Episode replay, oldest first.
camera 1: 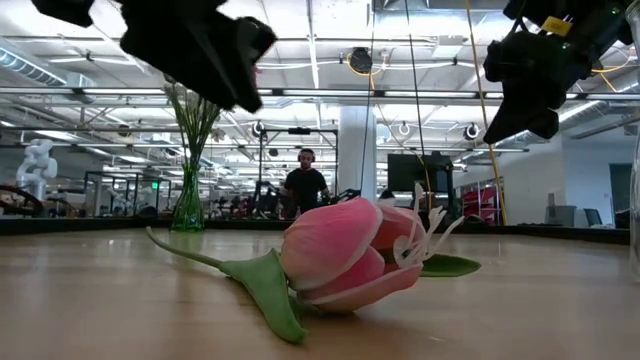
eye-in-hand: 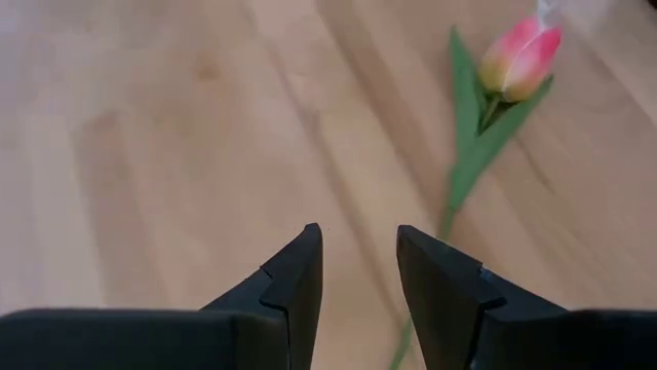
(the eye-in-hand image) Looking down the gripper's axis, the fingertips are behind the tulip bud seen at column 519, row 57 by 102 millimeters.
